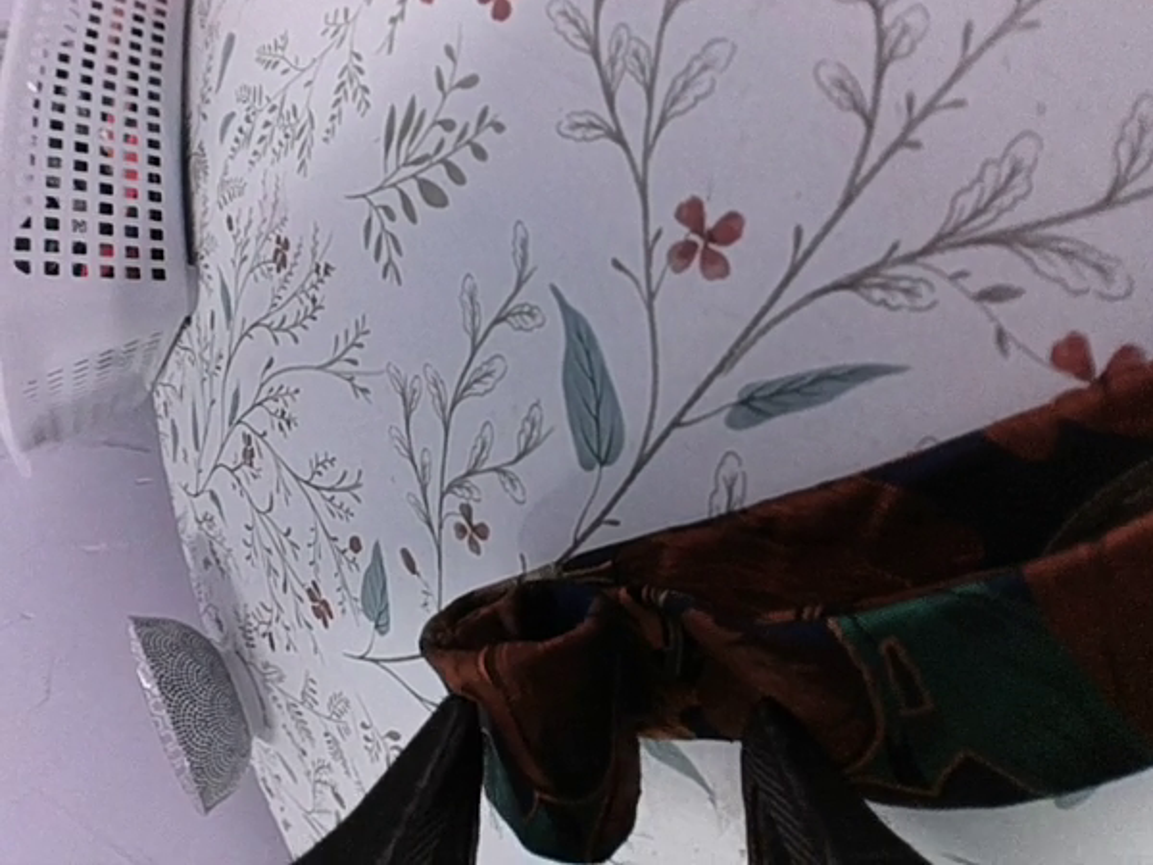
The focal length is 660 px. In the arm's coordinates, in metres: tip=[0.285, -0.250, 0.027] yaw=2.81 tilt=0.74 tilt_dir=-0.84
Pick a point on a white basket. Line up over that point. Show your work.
White basket: at (97, 268)
Where the gripper would land: (612, 726)
Offset right in the image ~ -0.264 m
Offset up in the image ~ 0.094 m
Image right, in the arm's axes = (cos(yaw), sin(yaw)) = (cos(2.81), sin(2.81)) = (-0.946, 0.326)
Image up, in the arm's axes = (-sin(yaw), cos(yaw)) = (-0.326, -0.946)
Move = offset right * image right + offset up * image up = -0.264 * (-0.946, 0.326) + 0.094 * (-0.326, -0.946) = (0.219, -0.175) m
Target = tip + move = (0.285, -0.250) + (0.219, -0.175) = (0.504, -0.425) m
Length of the move = sqrt(0.219**2 + (-0.175)**2) = 0.280 m
Already lined up (within 0.02 m)? 0.280 >= 0.02, so no
